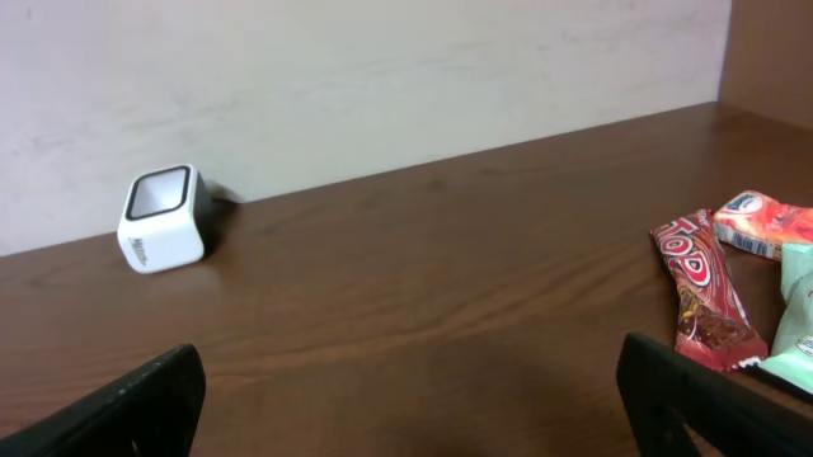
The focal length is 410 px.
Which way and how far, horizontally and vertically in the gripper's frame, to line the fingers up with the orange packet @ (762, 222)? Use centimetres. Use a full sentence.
The alignment correction needed for the orange packet @ (762, 222) in the gripper's frame is 29.0 centimetres to the right and 6.3 centimetres down.
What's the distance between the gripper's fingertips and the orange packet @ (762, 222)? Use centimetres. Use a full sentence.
Right now, the orange packet @ (762, 222) is 37.7 centimetres from the gripper tips.
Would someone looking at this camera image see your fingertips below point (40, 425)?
No.
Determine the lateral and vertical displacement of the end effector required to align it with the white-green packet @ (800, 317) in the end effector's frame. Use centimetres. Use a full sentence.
To center the white-green packet @ (800, 317) on the tool axis, the gripper moves 23.3 centimetres to the right and 7.7 centimetres down.
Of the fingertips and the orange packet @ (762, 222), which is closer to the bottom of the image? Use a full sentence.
The fingertips are nearer the bottom of the image than the orange packet @ (762, 222).
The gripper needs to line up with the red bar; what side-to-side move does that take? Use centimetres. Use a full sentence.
In the left-right direction, the red bar is displaced from the claw by 20.6 centimetres to the right.
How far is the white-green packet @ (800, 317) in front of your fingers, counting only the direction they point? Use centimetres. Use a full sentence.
The approach-axis offset between the TCP and the white-green packet @ (800, 317) is 12.6 centimetres.
